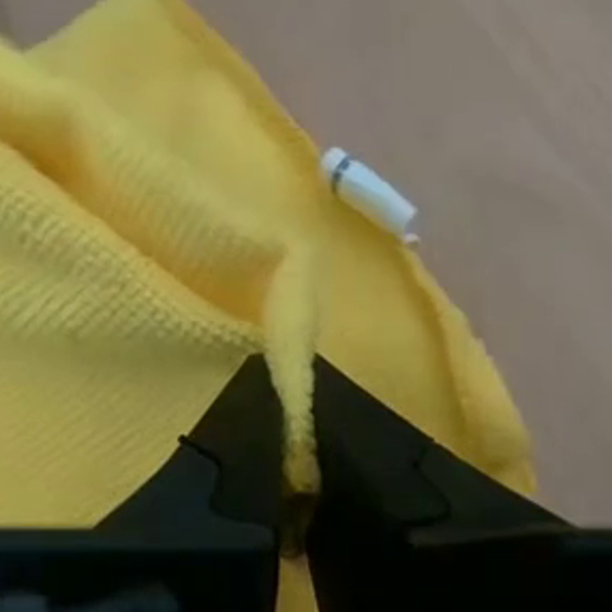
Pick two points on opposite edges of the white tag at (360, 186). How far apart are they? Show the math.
Actual size ≈ 2.4 cm
Edge pixels: (321, 160), (412, 221)
Size in pixels = √((412 − 321)² + (221 − 160)²) = 110 px
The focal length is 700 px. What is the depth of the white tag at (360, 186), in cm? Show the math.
Distance = focal length × actual size / size in pixels = 700 × 2.4 / 110 = 15.3 cm
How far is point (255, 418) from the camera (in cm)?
8.0
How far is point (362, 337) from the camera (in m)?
0.140
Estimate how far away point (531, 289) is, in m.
0.141
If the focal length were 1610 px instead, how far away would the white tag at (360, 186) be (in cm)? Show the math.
Distance = focal length × actual size / size in pixels = 1610 × 2.4 / 110 = 35.1 cm
